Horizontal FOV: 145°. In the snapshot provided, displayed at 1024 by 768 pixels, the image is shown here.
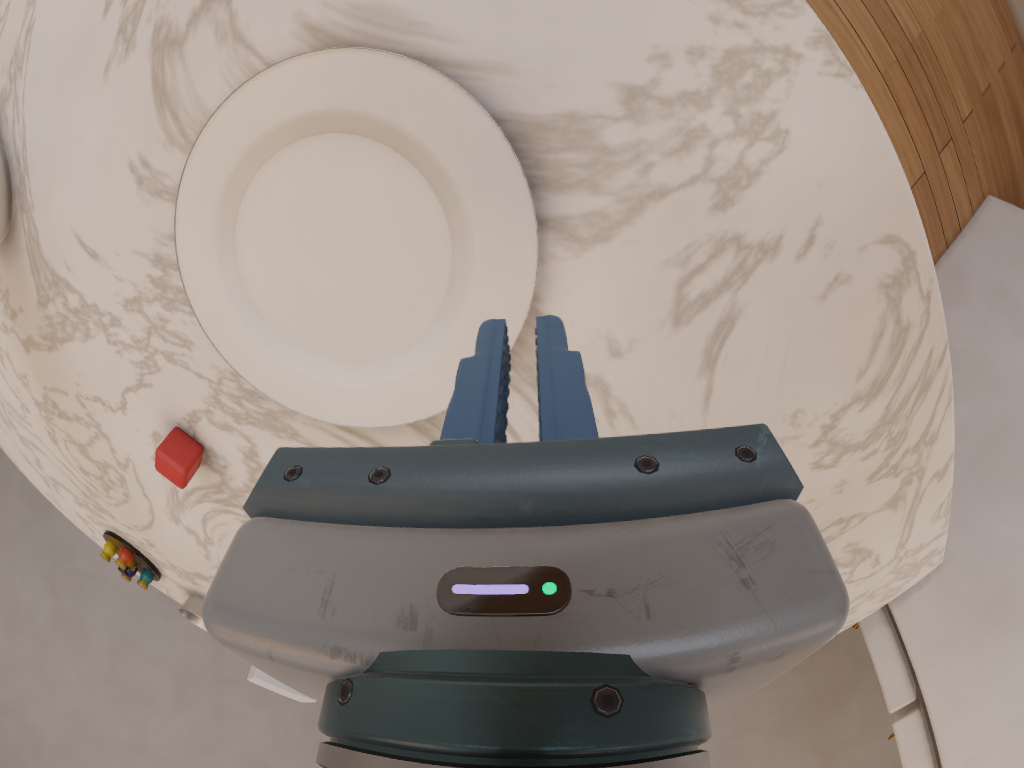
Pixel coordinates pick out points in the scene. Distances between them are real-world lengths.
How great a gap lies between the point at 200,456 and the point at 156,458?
0.052 m

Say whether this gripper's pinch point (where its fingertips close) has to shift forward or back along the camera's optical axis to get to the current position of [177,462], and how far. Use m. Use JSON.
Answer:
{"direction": "forward", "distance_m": 0.145}

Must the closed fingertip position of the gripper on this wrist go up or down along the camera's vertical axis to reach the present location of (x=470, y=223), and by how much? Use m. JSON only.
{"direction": "up", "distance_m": 0.071}

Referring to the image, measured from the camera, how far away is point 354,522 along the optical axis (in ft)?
0.217

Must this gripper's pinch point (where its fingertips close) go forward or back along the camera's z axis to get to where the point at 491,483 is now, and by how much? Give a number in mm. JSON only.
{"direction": "back", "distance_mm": 92}

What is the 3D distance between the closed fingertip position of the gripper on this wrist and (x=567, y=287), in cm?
9.9

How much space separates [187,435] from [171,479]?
2.09 inches

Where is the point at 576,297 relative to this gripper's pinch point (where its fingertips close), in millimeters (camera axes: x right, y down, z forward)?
(37, -37, 88)

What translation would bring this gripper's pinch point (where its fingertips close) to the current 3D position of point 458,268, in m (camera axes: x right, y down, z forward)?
(-0.036, -0.050, 0.070)

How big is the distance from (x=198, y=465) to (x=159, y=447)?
0.056 m

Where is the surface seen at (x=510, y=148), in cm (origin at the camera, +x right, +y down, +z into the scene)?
(-0.1, -12.2, 18.5)

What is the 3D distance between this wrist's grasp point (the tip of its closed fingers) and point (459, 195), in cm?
9.9

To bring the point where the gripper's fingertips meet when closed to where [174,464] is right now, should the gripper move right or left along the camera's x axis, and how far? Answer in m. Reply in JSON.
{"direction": "left", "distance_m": 0.348}

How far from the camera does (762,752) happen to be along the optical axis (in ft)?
4.691

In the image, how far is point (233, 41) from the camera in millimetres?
146

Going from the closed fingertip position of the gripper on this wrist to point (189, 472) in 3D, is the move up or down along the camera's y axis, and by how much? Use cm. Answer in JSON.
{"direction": "down", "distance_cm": 11.0}

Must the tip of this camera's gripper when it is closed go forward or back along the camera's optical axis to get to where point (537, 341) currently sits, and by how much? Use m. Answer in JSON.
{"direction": "back", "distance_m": 0.023}

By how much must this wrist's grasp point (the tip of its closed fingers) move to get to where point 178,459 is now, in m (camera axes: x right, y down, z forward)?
(-0.346, 0.096, 0.148)

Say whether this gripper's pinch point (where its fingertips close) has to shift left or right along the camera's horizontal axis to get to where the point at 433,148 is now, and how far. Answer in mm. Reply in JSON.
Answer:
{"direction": "left", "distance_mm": 46}

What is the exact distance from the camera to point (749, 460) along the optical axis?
0.067 meters
